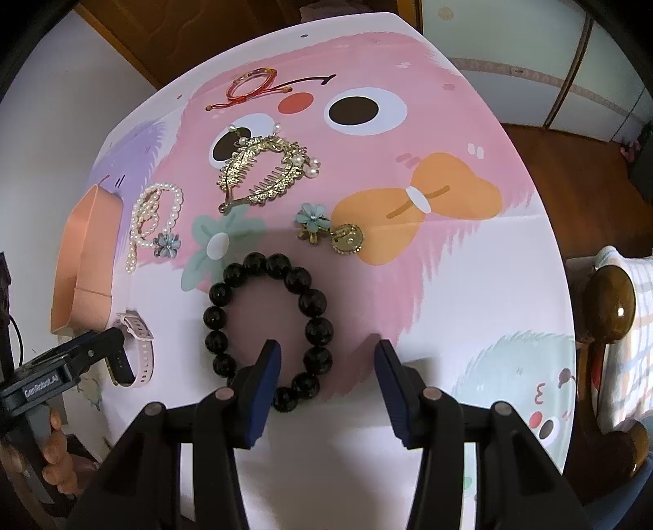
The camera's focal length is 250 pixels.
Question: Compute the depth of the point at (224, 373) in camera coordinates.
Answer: 13.5 centimetres

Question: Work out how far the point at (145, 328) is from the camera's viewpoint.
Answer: 16.9 centimetres

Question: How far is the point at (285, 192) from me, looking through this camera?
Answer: 16.3 centimetres

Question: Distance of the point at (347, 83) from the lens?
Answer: 18.0 centimetres

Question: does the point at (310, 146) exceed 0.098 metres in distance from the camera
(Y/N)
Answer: Y

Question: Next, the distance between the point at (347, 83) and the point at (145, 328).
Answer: 28.5 centimetres

